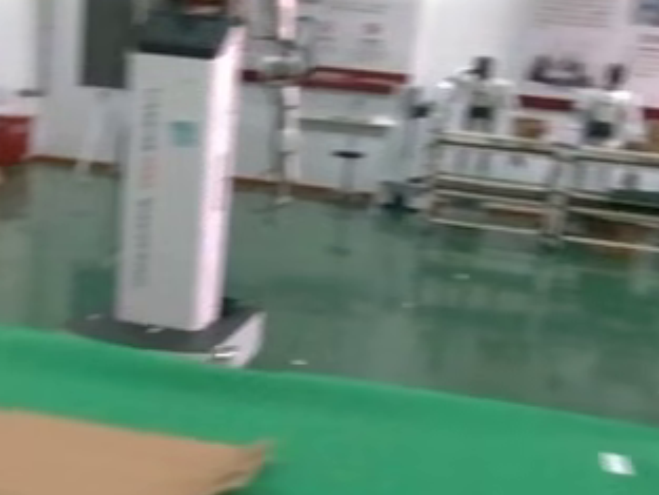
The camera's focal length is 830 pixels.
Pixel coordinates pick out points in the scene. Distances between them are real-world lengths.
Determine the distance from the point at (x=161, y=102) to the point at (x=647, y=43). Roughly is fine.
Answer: 4.69 metres
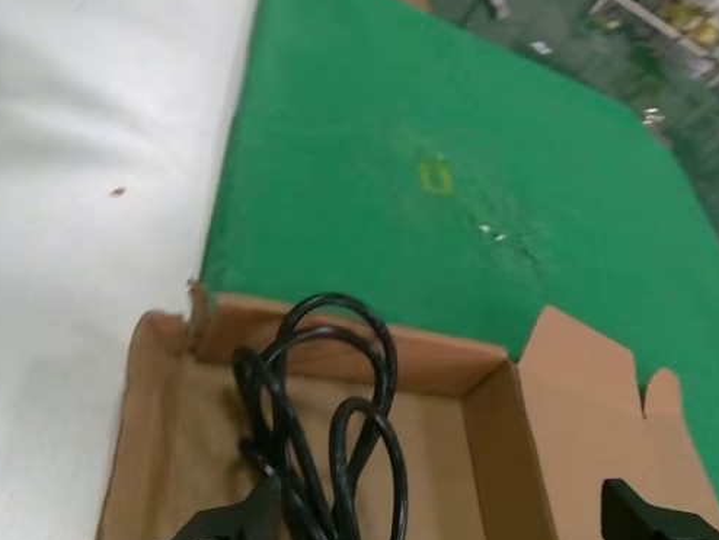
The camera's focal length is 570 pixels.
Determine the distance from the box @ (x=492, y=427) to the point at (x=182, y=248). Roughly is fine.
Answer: 0.22 metres
